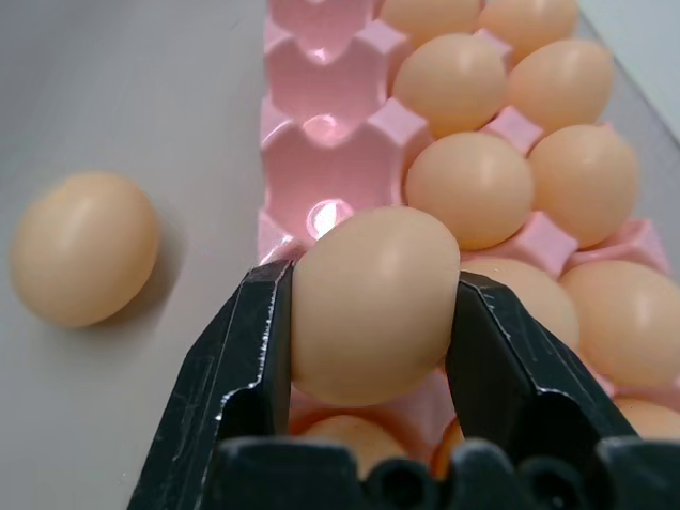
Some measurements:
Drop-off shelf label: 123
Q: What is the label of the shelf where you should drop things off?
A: Shelf 123.
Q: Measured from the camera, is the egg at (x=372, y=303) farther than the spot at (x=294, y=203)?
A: No
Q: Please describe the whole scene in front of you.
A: My dark gripper is over a pink tray that is partly filled with light brown eggs, with one egg between its fingers. Some slots on the tray's left side are empty. Another egg rests on the plain grey surface to the left.
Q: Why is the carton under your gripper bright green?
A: The carton isn't green; it's pink.
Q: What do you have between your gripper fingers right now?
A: I have a light brown egg between my gripper fingers.
